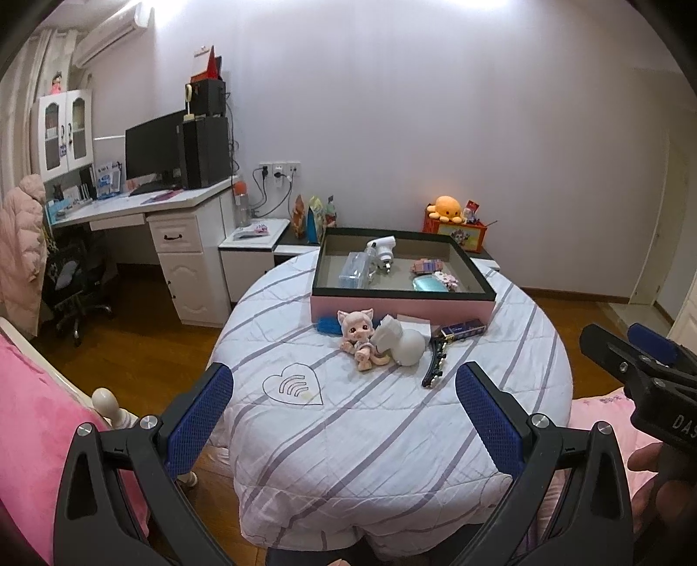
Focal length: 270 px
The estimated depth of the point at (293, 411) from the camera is 25.8cm.
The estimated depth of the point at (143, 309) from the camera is 144.7cm.
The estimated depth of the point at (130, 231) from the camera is 164.4cm.
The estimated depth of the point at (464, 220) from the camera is 133.1cm.
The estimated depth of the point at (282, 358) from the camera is 31.9cm.
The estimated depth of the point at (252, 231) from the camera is 134.8cm.
